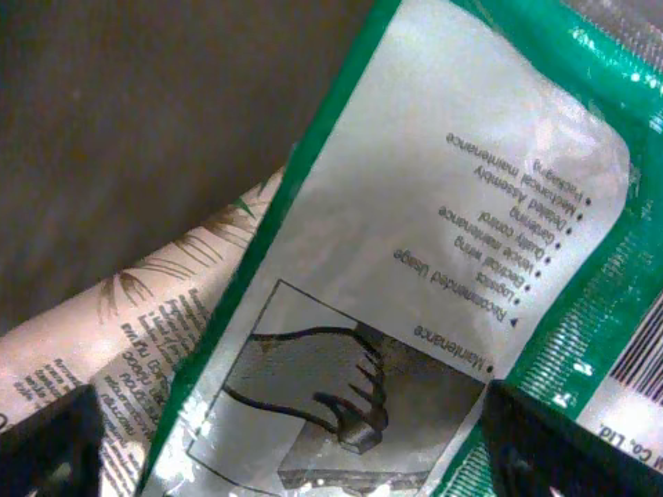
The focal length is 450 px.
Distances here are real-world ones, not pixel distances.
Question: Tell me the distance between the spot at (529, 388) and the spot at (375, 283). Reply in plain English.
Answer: Close to 0.043 metres.

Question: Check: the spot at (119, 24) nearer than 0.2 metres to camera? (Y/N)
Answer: Y

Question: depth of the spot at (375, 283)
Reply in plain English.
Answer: Estimated at 0.089 metres.

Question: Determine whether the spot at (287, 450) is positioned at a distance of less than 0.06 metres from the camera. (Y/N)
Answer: N

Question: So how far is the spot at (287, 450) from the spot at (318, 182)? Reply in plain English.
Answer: Somewhere around 0.053 metres.

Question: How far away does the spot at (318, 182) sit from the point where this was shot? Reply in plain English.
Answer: Depth: 0.086 metres.

